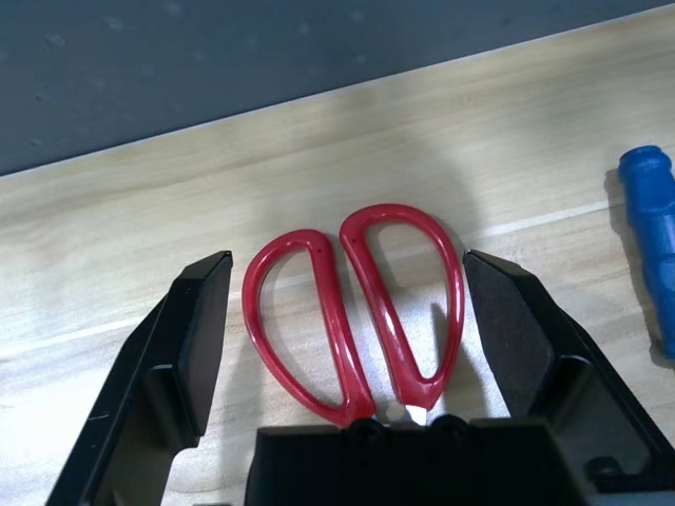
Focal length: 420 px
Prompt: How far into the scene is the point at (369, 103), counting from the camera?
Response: Around 8.1 inches.

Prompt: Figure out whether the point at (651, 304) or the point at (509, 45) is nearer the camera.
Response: The point at (651, 304).

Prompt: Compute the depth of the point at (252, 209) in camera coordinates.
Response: Around 7.7 inches.

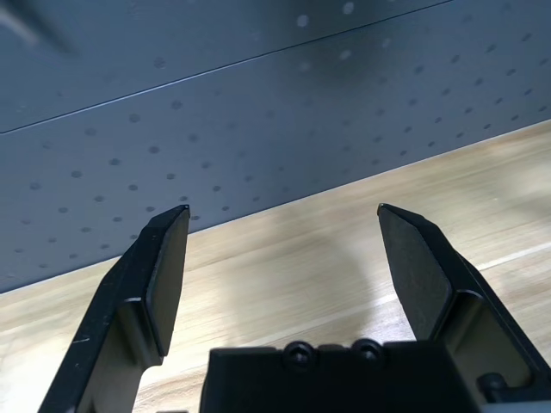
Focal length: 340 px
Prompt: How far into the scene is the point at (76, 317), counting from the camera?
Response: Around 9.9 inches.

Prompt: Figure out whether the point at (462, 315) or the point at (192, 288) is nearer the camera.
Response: The point at (462, 315).

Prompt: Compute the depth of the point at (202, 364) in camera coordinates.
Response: Around 8.5 inches.

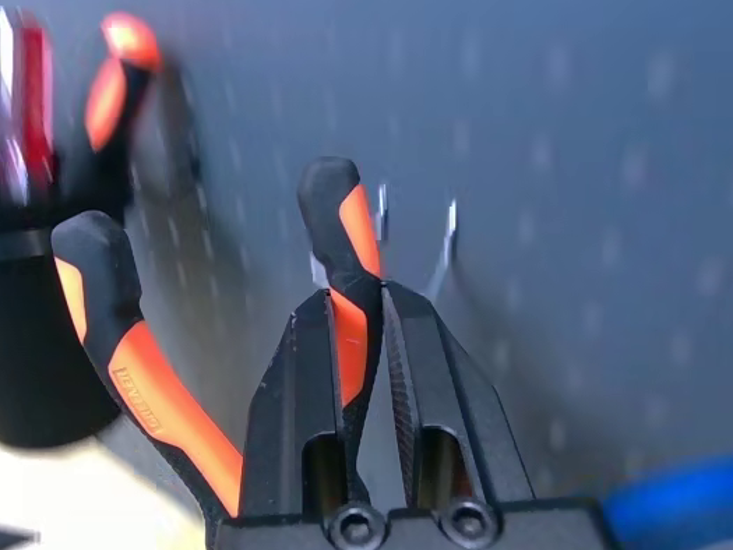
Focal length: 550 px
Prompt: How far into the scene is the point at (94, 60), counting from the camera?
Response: Around 9.8 inches.

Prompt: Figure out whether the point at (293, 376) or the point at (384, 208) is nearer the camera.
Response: The point at (293, 376).

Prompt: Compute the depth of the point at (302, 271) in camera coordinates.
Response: Around 9.3 inches.

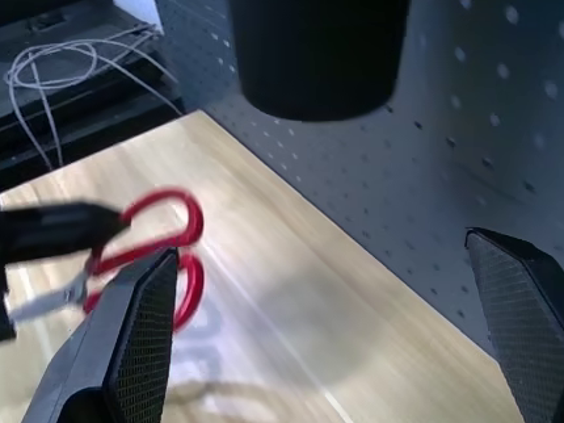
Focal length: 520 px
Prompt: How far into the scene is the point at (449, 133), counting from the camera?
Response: Around 10.6 inches.

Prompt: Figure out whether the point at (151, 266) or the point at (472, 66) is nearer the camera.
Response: The point at (151, 266).

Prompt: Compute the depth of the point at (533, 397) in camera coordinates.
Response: Around 3.6 inches.

